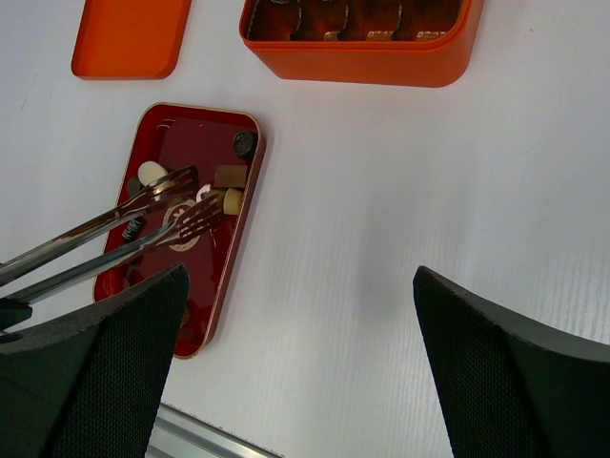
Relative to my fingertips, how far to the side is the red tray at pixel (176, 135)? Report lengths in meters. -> Left by 0.140 m.
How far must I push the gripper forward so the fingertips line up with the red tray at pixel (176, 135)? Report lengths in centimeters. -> 25.6 cm.
